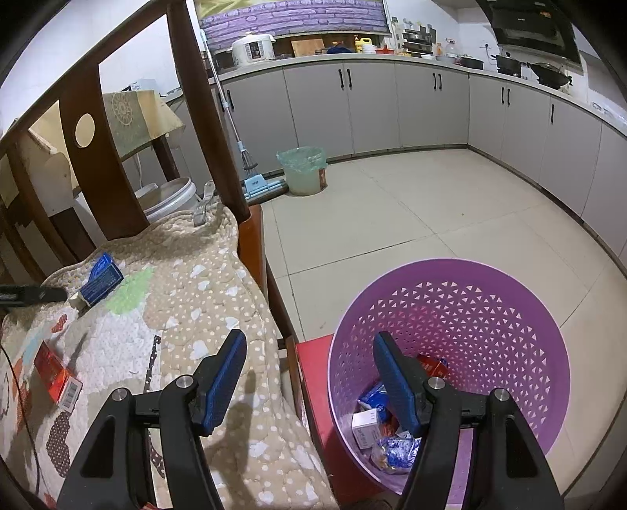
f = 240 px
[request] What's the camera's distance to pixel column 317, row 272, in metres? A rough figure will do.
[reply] 0.83 metres
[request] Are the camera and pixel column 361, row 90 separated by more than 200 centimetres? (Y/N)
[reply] N
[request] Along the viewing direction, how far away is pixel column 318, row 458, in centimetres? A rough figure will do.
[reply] 10 centimetres
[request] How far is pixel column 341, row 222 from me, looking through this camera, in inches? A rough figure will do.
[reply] 40 inches
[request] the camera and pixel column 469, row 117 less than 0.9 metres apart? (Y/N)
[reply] N
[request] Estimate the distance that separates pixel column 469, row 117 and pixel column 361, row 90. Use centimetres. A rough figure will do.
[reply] 105 centimetres
